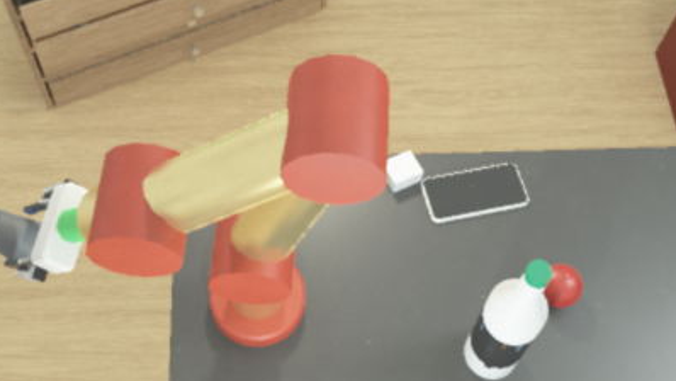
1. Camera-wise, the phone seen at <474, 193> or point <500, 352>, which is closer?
point <500, 352>
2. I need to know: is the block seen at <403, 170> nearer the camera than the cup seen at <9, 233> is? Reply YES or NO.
NO
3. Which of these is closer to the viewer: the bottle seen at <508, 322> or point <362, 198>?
point <362, 198>
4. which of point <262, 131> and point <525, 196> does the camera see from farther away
point <525, 196>
